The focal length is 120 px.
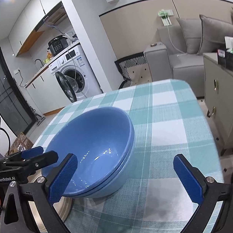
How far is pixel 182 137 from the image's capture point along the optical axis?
21.3 cm

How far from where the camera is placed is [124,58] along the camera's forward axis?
5.138 feet

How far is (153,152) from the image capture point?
21.6 centimetres

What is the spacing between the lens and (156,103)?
0.34 m

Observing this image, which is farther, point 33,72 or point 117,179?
point 33,72

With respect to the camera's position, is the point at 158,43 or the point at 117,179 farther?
the point at 158,43

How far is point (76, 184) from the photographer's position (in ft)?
0.57

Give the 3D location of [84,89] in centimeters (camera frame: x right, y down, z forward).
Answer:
(-42.1, -34.7, 145.3)

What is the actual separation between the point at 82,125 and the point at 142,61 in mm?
1591

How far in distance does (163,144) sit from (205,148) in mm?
89

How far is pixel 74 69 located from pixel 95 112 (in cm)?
128.7

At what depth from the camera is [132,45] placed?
1.43 metres

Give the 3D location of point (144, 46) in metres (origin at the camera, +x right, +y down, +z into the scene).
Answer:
(0.368, -0.982, 1.383)

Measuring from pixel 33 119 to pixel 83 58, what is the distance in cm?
191.7

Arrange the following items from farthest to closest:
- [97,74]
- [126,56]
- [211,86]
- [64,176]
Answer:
[126,56], [97,74], [211,86], [64,176]

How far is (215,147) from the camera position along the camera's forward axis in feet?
0.51

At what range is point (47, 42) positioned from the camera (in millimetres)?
1699

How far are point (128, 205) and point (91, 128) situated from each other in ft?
0.55

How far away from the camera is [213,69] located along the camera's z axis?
40.1 centimetres

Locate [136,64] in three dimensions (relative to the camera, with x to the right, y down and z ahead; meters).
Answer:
(0.290, -0.767, 1.596)

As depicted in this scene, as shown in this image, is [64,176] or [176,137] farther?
[176,137]

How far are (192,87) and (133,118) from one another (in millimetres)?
811

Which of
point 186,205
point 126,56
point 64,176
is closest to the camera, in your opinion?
point 64,176
